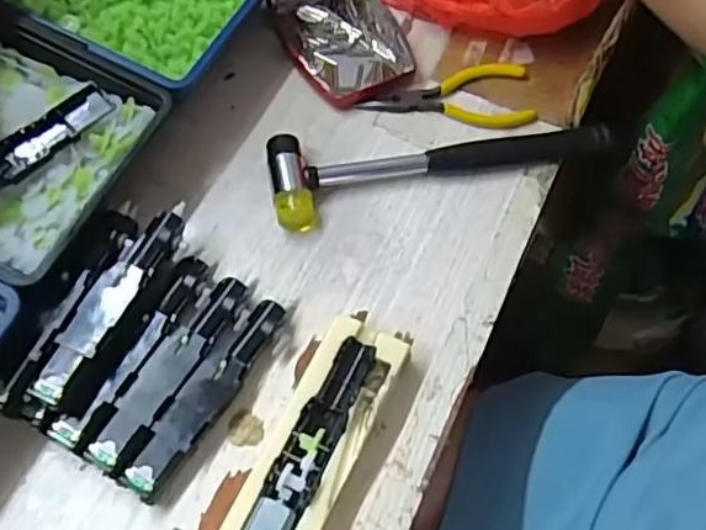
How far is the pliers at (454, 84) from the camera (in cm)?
50.4
